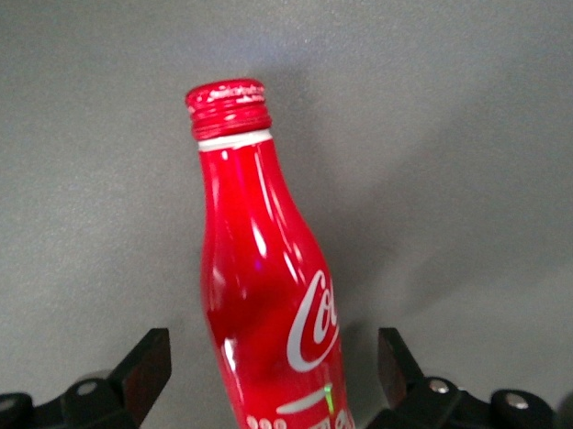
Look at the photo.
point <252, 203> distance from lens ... 4 in
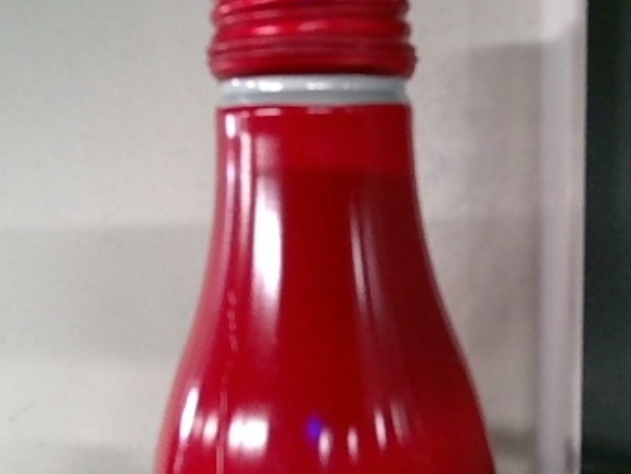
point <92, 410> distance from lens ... 8 in
